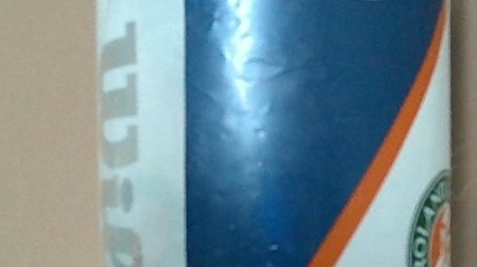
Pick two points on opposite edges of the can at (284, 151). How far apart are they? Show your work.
True span: about 6.2 cm
Opposite edges: (101, 152), (449, 151)
Apparent span = sqrt((449 - 101)^2 + (152 - 151)^2) = 348 px
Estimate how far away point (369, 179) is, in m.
0.098
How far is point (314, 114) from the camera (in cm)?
9.4
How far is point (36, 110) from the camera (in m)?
0.243
